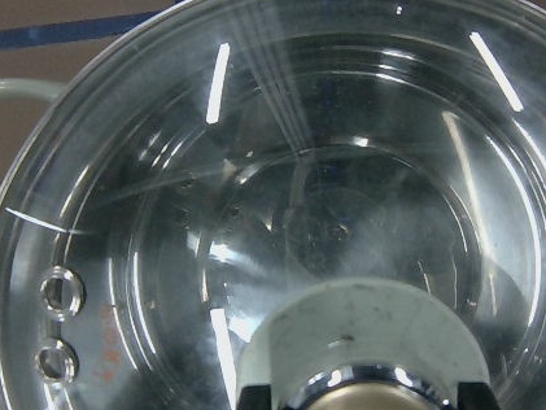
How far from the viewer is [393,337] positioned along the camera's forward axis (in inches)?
6.08

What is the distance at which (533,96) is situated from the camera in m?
0.19

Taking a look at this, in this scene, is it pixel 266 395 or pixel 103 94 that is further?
pixel 103 94

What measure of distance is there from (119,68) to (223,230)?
8.9cm

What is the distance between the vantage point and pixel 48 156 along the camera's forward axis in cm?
19.7

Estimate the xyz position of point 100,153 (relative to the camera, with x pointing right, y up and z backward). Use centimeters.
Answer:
(-5.7, 1.7, -20.4)

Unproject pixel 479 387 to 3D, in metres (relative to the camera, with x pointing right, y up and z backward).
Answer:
(0.052, -0.046, -0.147)

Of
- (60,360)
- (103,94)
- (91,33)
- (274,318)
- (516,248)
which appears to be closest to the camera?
(274,318)

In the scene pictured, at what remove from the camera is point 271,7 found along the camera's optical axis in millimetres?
186

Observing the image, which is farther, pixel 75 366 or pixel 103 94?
pixel 75 366

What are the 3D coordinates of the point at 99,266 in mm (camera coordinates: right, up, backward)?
(-63, -22, -224)

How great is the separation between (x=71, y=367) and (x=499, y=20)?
0.18m

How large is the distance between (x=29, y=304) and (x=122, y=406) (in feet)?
0.18

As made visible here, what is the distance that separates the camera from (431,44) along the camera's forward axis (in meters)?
0.19

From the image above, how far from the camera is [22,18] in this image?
31.7 centimetres

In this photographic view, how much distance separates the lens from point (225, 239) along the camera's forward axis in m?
0.26

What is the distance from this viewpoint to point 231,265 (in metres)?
0.26

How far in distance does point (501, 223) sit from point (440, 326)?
10.1 centimetres

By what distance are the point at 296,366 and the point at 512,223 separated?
0.13 m

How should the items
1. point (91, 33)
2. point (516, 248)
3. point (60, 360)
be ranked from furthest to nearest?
point (91, 33), point (516, 248), point (60, 360)

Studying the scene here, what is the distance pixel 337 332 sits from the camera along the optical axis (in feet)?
0.51

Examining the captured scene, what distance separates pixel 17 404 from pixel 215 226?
9.6cm

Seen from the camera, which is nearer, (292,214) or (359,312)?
(359,312)
